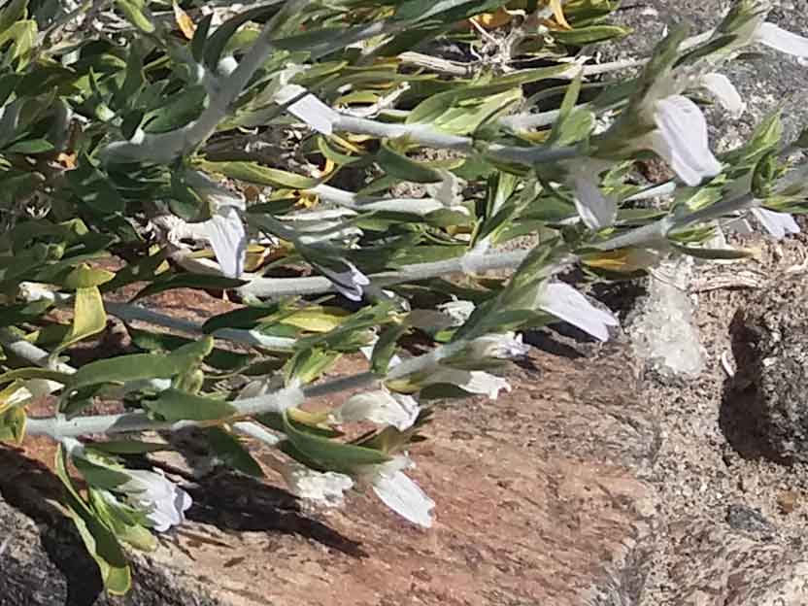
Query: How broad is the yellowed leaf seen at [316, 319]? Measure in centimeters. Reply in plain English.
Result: Side to side, the width of the yellowed leaf seen at [316, 319] is about 0.6 cm.
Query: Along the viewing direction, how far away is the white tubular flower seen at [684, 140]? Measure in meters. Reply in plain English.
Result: The white tubular flower seen at [684, 140] appears at a camera distance of 0.397 m.
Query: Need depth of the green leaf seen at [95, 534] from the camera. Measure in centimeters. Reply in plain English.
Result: From where the picture was taken, the green leaf seen at [95, 534] is about 47.4 cm away.
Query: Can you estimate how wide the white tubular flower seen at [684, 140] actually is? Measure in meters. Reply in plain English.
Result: Measured across, the white tubular flower seen at [684, 140] comes to 0.010 m.
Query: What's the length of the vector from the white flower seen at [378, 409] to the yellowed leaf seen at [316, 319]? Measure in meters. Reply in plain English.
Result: The white flower seen at [378, 409] and the yellowed leaf seen at [316, 319] are 0.072 m apart.
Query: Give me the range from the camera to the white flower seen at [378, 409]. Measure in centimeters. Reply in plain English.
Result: Measured from the camera, the white flower seen at [378, 409] is 45.4 cm away.
